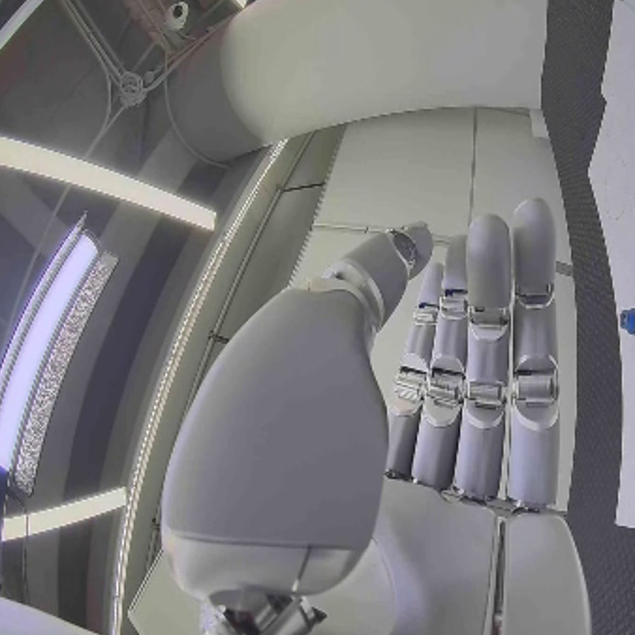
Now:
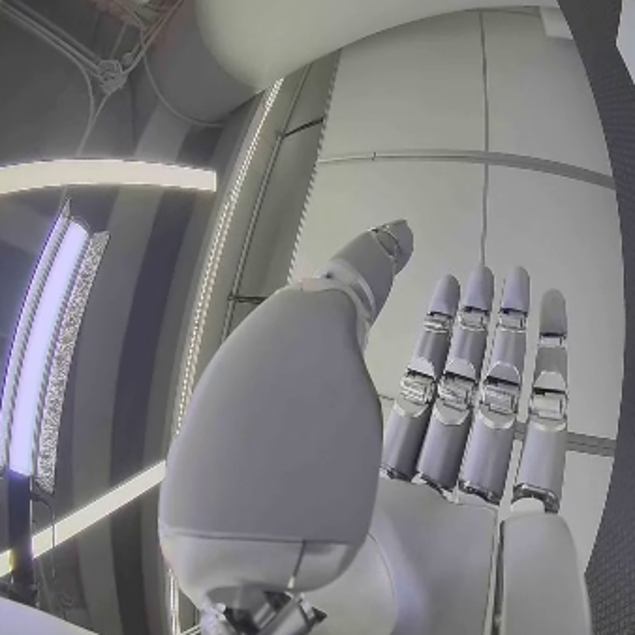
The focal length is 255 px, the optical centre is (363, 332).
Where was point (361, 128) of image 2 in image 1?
[357, 201]
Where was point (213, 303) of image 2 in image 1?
[193, 337]
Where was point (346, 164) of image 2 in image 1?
[339, 232]
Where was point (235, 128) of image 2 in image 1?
[239, 173]
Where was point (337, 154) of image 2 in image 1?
[332, 222]
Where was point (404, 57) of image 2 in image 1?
[403, 140]
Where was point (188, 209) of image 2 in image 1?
[181, 243]
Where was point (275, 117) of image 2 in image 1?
[277, 171]
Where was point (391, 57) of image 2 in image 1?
[391, 138]
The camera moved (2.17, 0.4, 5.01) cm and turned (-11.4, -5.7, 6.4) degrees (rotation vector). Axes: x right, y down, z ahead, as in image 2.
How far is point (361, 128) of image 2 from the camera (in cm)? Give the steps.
Same point in image 1: (357, 201)
Lens distortion: too large to triangulate
Estimated depth ≈ 119.5 cm
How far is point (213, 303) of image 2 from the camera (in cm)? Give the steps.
Same point in image 1: (193, 337)
Lens distortion: too large to triangulate
Estimated depth ≈ 161.0 cm
